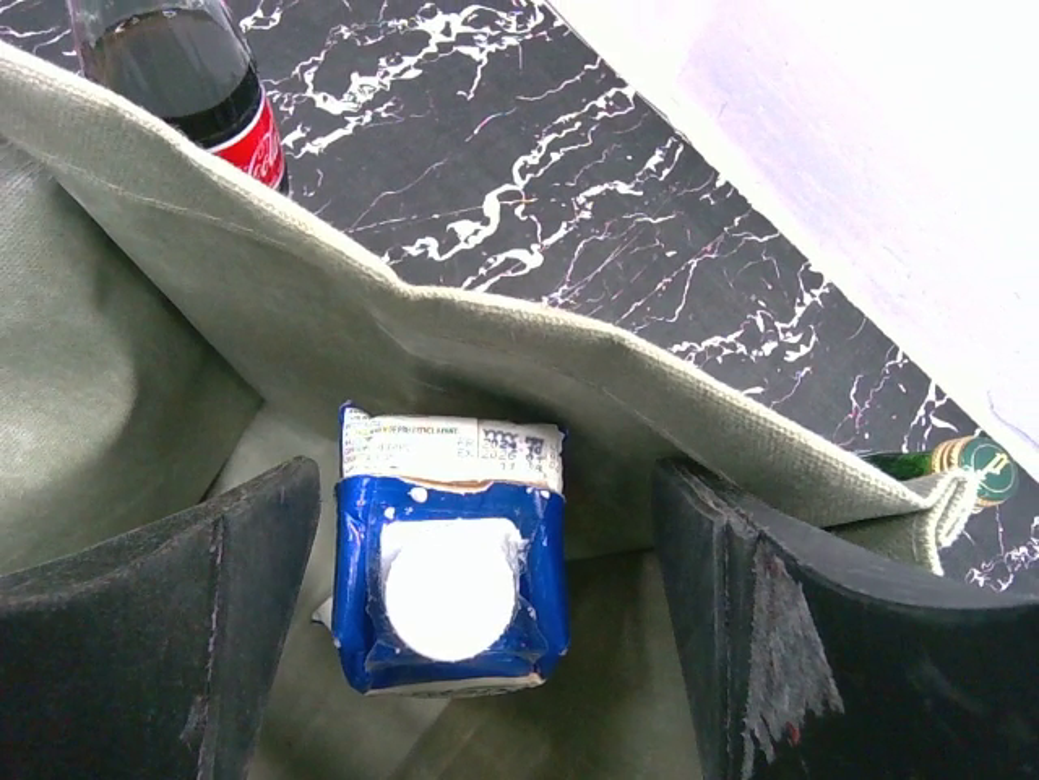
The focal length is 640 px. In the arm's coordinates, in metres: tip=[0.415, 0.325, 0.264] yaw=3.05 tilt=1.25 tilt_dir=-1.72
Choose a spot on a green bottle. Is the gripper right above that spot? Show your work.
Green bottle: at (976, 454)
Going straight down, the gripper lands at: (481, 475)
Offset right in the image ≈ 0.197 m
Offset up in the image ≈ 0.026 m
Image right, in the arm's axes = (cos(yaw), sin(yaw)) = (cos(3.05), sin(3.05)) = (-0.996, 0.091)
Image up, in the arm's axes = (-sin(yaw), cos(yaw)) = (-0.091, -0.996)
Move = offset right × image right + offset up × image up = 0.197 × (-0.996, 0.091) + 0.026 × (-0.091, -0.996) = (-0.199, -0.008) m
New position = tip + move = (0.415, 0.325) + (-0.199, -0.008) = (0.216, 0.317) m
Length of the move = √((-0.199)² + (-0.008)²) = 0.199 m
Lined up (within 0.02 m)? 0.199 ≥ 0.02, so no
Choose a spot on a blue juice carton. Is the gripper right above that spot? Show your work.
Blue juice carton: at (448, 593)
Going straight down, the gripper lands at: (481, 475)
Offset right in the image ≈ -0.007 m
Offset up in the image ≈ -0.029 m
Image right, in the arm's axes = (cos(yaw), sin(yaw)) = (cos(3.05), sin(3.05)) = (-0.996, 0.091)
Image up, in the arm's axes = (-sin(yaw), cos(yaw)) = (-0.091, -0.996)
Move = offset right × image right + offset up × image up = -0.007 × (-0.996, 0.091) + (-0.029) × (-0.091, -0.996) = (0.010, 0.028) m
New position = tip + move = (0.415, 0.325) + (0.010, 0.028) = (0.425, 0.353) m
Length of the move = √(0.010² + 0.028²) = 0.030 m
Lined up (within 0.02 m)? 0.030 ≥ 0.02, so no
